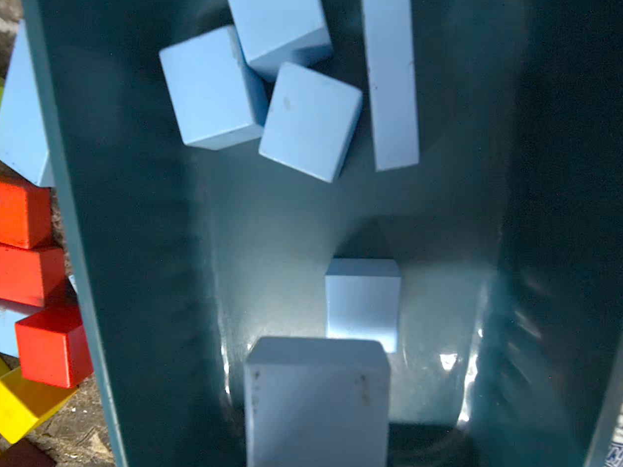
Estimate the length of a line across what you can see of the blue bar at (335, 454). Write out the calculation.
Physical size ≈ 2.9 cm
Endpoints: (247, 454), (386, 454)
Size in pixels = 386 − 247 = 139 px
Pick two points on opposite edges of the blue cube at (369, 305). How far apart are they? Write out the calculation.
Physical size ≈ 2.9 cm
Endpoints: (326, 304), (399, 306)
Size in pixels = √((399 − 326)² + (306 − 304)²) = 73 px
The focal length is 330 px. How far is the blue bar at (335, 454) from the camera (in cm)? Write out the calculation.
Distance from the camera = focal length × physical size ÷ size in pixels = 330 × 2.9 ÷ 139 = 6.9 cm
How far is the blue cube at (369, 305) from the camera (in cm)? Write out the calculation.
Distance from the camera = focal length × physical size ÷ size in pixels = 330 × 2.9 ÷ 73 = 13.1 cm
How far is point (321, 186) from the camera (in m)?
0.151
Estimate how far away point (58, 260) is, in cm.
18.4
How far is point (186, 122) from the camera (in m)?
0.124
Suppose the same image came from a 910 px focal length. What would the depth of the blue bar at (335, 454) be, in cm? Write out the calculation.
Distance from the camera = focal length × physical size ÷ size in pixels = 910 × 2.9 ÷ 139 = 19.0 cm
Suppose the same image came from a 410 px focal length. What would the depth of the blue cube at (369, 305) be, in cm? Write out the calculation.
Distance from the camera = focal length × physical size ÷ size in pixels = 410 × 2.9 ÷ 73 = 16.3 cm
